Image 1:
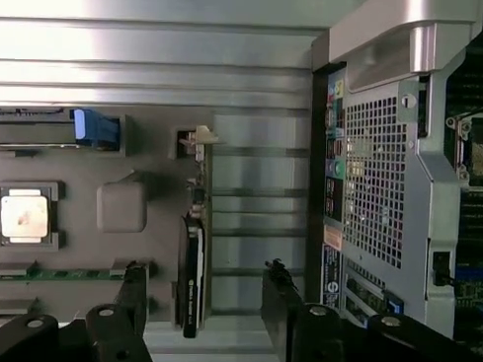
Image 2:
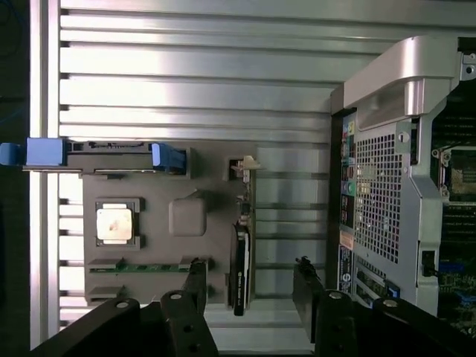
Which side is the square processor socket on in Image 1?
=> left
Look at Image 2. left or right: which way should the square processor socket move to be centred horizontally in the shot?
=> right
